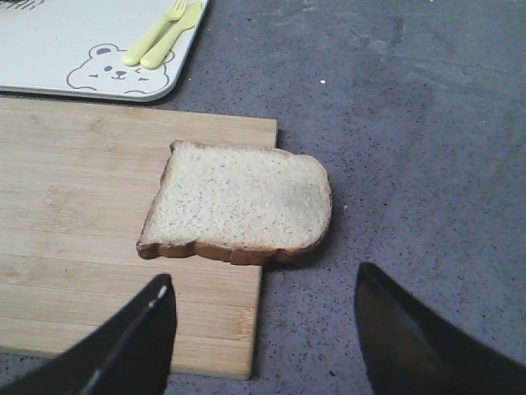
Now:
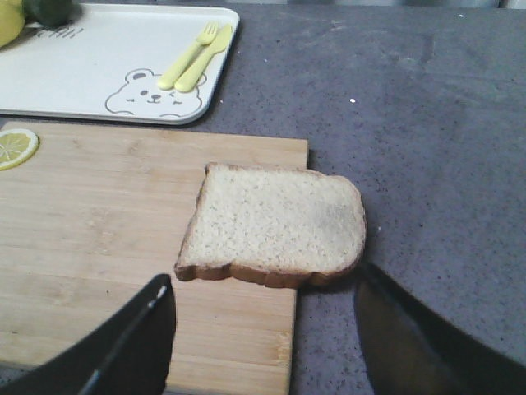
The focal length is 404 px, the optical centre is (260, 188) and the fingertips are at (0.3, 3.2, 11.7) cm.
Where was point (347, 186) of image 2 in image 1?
[314, 165]
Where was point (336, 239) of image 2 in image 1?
[302, 216]
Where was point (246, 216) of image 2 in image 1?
[212, 194]
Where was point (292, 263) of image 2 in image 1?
[257, 240]
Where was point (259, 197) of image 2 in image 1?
[226, 175]
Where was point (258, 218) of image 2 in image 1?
[224, 196]
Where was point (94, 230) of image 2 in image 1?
[52, 208]
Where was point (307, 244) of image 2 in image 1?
[273, 222]
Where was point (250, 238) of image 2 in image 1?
[215, 216]
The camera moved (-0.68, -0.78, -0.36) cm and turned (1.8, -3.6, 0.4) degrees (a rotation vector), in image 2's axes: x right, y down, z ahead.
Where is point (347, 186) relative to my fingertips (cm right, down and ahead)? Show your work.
Same point in image 1: (314, 165)
Lens distortion: small
With the camera's turn undone = (314, 165) rotated by (-1.8, 3.6, -0.4) degrees = (340, 177)
Parallax in y = 177 − 186 = -9 px, too small to triangulate
Depth ≈ 33.6 cm
Right of the camera = (x − centre x) × depth / focal length = (347 − 260) × 33.6 / 404 = 7.2 cm
Down from the camera = (y − centre y) × depth / focal length = (186 − 188) × 33.6 / 404 = -0.2 cm
Offset = (right, down, depth) − fingertips = (7.2, -0.2, 33.6) − (0.3, 3.2, 11.7) = (6.9, -3.4, 21.9) cm
Between the fingers? no
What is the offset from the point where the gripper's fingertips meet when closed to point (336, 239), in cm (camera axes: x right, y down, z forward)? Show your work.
Same point in image 1: (302, 216)
Lens distortion: small
With the camera's turn undone = (302, 216) rotated by (-1.8, 3.6, -0.4) degrees = (328, 229)
Parallax in y = 229 − 239 = -10 px
Pixels from centre = 229 − 188 = 41 px
Depth = (focal length × move down − pixels from centre × move ahead) / parallax = (404 × (-0.78) − 41 × (-0.36)) / (-10) = (-315.12 − (-14.76)) / (-10) = -300.36 / (-10) = 30.0 cm
Right of the camera = (x − centre x) × depth / focal length = (336 − 260) × 30.0 / 404 = 5.6 cm
Down from the camera = (y − centre y) × depth / focal length = (239 − 188) × 30.0 / 404 = 3.8 cm
Offset = (right, down, depth) − fingertips = (5.6, 3.8, 30.0) − (0.3, 3.2, 11.7) = (5.3, 0.6, 18.3) cm
Between the fingers? no
